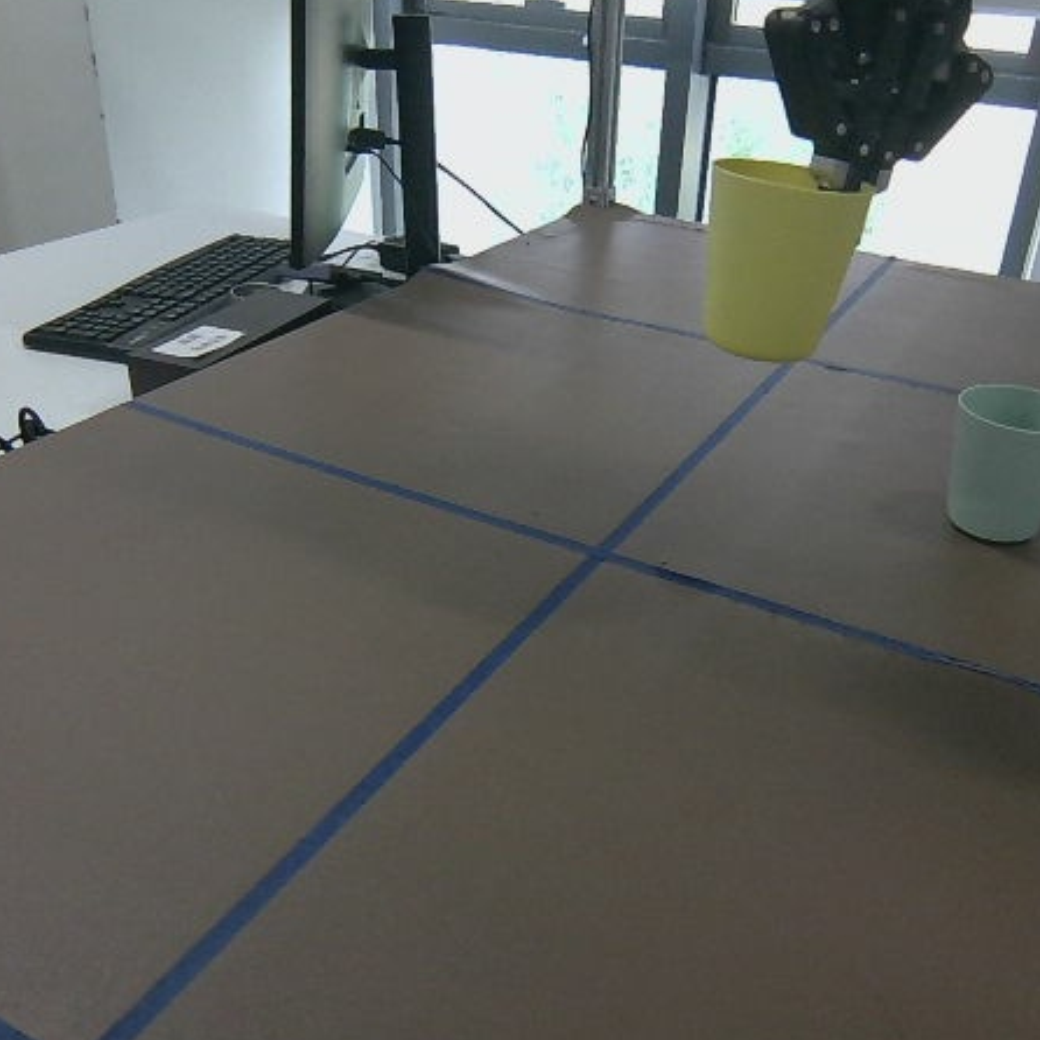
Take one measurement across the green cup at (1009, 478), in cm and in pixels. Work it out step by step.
True size ~ 10.6 cm
Opposite edges: (997, 542), (1028, 387)
Size in the image = sqrt((1028 - 997)**2 + (542 - 387)**2) = 158 px
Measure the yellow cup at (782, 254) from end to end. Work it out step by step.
True size ~ 10.1 cm
Opposite edges: (767, 360), (795, 166)
Size in the image = sqrt((795 - 767)**2 + (360 - 166)**2) = 196 px
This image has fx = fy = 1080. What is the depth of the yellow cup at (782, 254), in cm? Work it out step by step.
Depth = focal length * true size / size in the image = 1080 * 10.1 / 196 = 55.7 cm
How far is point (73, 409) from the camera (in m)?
0.996
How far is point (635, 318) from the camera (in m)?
1.037
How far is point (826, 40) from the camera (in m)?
0.504
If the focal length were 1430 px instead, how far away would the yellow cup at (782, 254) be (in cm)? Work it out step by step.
Depth = focal length * true size / size in the image = 1430 * 10.1 / 196 = 73.7 cm
